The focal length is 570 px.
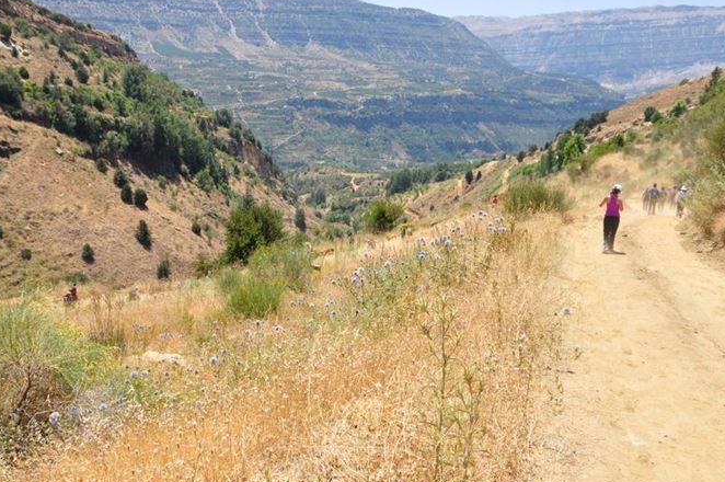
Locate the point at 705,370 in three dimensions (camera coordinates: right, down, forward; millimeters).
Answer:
(3290, 1245, 5455)

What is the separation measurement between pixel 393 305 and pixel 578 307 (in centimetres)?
262

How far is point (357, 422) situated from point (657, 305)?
5.63 m

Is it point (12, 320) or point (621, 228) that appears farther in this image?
point (621, 228)

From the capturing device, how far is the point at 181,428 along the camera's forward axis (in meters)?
3.66

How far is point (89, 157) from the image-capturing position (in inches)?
2537

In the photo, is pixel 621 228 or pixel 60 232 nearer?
pixel 621 228

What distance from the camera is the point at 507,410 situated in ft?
13.1

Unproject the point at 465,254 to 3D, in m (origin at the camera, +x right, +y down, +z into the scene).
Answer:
(1.32, 0.18, 7.26)

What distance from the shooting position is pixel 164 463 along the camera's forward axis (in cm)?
328

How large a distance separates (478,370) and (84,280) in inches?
1906

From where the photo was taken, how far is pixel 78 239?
52441 mm

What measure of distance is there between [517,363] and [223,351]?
8.77 feet

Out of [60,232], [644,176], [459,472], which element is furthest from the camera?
[60,232]

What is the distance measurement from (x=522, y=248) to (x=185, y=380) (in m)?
5.11

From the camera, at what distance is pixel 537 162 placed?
244 ft

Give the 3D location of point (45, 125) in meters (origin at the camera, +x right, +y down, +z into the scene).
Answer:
(-35.69, -12.99, 63.76)

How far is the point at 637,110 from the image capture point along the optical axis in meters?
78.3

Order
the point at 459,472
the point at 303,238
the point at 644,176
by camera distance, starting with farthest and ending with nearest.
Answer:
the point at 644,176 > the point at 303,238 > the point at 459,472

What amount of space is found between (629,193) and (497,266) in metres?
22.9

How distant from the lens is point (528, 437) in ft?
12.2

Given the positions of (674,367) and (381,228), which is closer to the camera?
(674,367)

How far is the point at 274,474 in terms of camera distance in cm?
320
